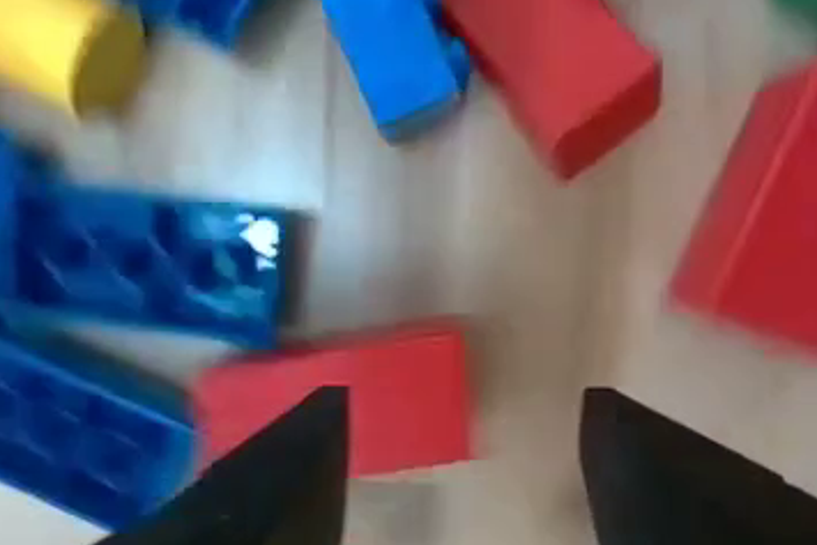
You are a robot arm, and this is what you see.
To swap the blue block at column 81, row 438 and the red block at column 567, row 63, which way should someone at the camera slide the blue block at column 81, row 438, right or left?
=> right
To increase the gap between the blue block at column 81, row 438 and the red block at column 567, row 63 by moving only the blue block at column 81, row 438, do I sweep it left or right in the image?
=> left
